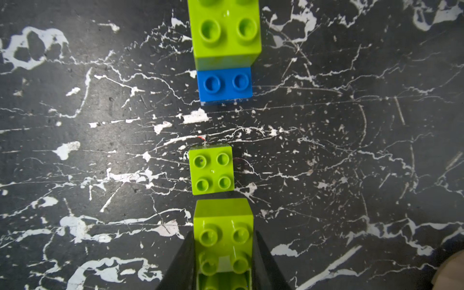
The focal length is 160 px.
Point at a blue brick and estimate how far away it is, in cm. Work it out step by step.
Pixel: (223, 85)
Opposite edges: (198, 87), (251, 82)
Apparent size = √((251 − 198)² + (87 − 82)²) = 53 px
Real size ≈ 3.0 cm
Depth = focal length × real size / apparent size = 160 × 3.0 / 53 = 9.1 cm
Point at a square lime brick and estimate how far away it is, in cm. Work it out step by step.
Pixel: (210, 160)
Opposite edges: (209, 146), (214, 192)
Apparent size = √((214 − 209)² + (192 − 146)²) = 46 px
Real size ≈ 3.2 cm
Depth = focal length × real size / apparent size = 160 × 3.2 / 46 = 11.1 cm
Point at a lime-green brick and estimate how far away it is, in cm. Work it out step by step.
Pixel: (224, 21)
Opposite edges: (192, 35), (260, 31)
Apparent size = √((260 − 192)² + (35 − 31)²) = 68 px
Real size ≈ 3.0 cm
Depth = focal length × real size / apparent size = 160 × 3.0 / 68 = 7.1 cm
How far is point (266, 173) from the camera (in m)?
0.146
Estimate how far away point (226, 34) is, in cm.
7.3
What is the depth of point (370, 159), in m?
0.157
